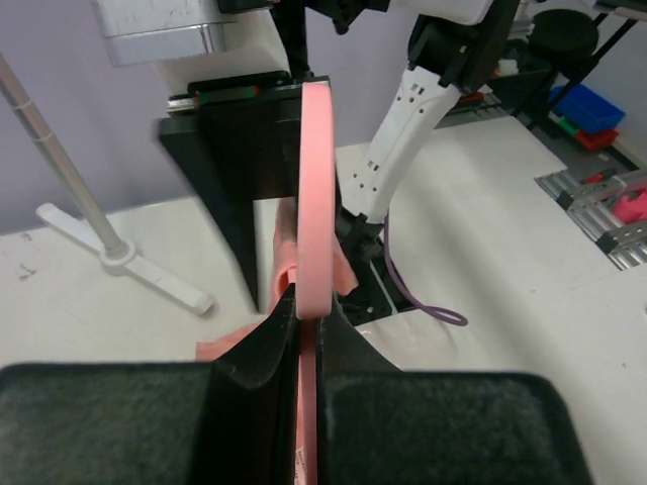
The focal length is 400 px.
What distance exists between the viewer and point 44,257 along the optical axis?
2.104ft

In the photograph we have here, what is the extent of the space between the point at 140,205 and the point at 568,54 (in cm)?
147.5

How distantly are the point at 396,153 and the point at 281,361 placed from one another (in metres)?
0.427

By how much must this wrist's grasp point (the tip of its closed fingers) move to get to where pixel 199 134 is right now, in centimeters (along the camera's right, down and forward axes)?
(-5.2, -7.6, 3.4)

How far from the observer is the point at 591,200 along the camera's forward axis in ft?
2.513

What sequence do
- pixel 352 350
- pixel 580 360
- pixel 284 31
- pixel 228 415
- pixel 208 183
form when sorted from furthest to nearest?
pixel 580 360, pixel 284 31, pixel 208 183, pixel 352 350, pixel 228 415

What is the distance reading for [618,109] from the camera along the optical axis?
6.643ft

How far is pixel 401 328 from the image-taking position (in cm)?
59.1

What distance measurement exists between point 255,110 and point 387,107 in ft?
2.211

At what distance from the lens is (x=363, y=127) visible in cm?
81.6

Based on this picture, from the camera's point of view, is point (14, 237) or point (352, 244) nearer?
point (352, 244)

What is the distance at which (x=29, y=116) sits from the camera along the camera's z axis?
1.363 feet

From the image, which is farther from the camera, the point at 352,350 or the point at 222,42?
the point at 222,42

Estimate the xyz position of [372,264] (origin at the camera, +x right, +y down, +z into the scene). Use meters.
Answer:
(0.071, 0.031, 0.657)

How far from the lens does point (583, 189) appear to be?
2.503 ft

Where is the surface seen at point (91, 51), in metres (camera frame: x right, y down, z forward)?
(-0.340, -0.277, 0.555)

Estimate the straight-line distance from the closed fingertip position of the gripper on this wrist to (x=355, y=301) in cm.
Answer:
46.9

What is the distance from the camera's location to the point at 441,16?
36.6 cm

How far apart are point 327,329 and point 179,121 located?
13.2 centimetres

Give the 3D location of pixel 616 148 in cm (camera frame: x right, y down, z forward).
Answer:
(155.4, -53.1, 211.5)

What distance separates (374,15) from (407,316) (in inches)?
19.35

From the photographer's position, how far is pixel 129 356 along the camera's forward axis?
1.792 feet

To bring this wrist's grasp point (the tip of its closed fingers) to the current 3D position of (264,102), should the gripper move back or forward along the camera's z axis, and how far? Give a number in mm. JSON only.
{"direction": "forward", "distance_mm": 27}

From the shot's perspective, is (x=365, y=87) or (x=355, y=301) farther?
(x=365, y=87)

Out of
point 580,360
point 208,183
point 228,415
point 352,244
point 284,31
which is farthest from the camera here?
point 580,360

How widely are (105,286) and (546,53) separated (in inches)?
61.71

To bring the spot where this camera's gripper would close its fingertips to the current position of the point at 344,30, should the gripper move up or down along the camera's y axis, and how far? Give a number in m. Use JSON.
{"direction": "up", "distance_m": 0.173}
